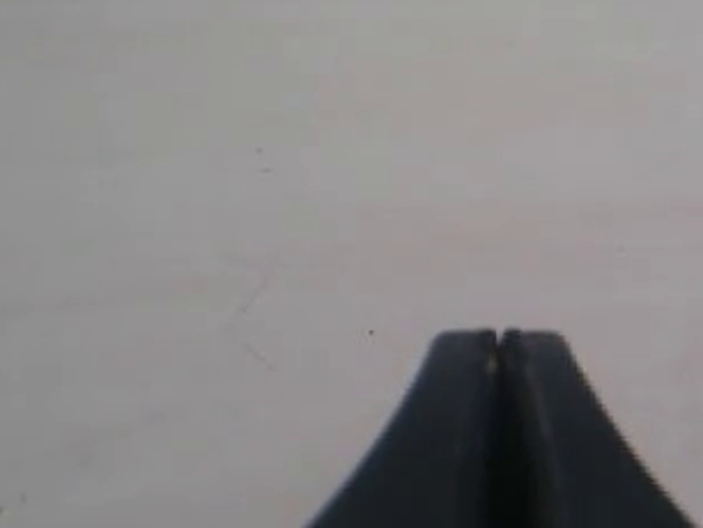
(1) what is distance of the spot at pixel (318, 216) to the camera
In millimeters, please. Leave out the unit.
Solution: 401
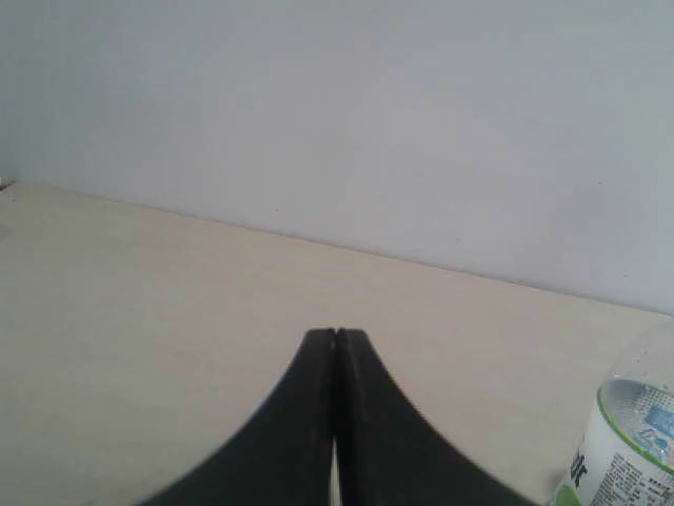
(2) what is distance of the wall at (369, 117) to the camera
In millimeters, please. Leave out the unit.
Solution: 635
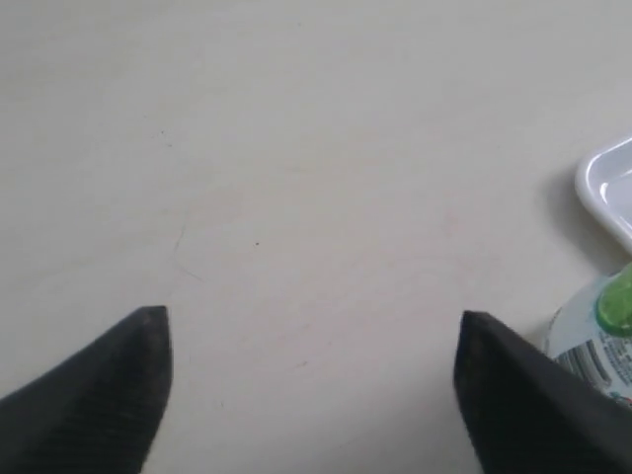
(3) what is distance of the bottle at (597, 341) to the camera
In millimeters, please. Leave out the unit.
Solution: 173
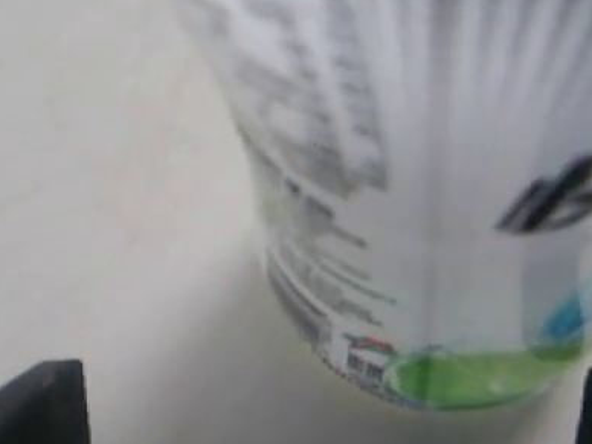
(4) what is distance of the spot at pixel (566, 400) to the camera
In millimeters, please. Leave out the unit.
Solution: 146
